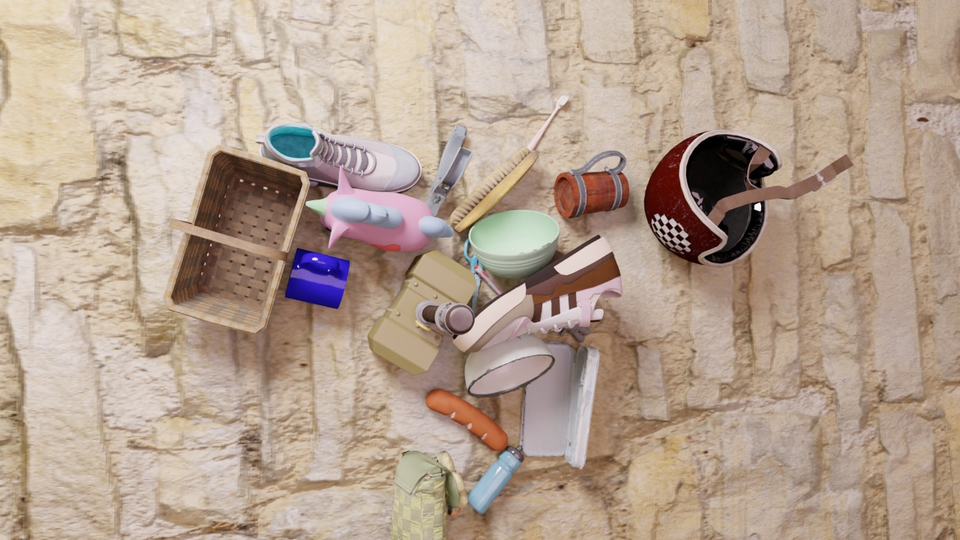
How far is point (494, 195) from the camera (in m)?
1.149
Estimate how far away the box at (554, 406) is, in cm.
118.0
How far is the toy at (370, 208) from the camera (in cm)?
106.3
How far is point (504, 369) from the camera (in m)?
1.104
